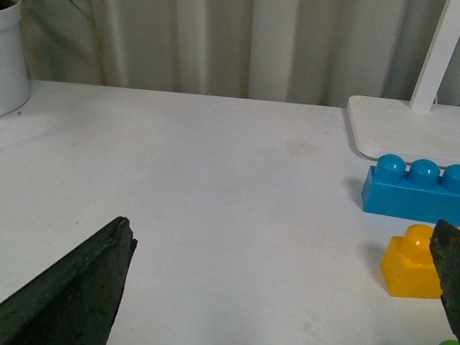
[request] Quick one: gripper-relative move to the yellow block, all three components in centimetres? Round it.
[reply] right by 11 / down by 14 / forward by 12
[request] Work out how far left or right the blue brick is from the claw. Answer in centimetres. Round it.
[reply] right by 16
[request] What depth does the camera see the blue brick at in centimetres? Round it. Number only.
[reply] 36
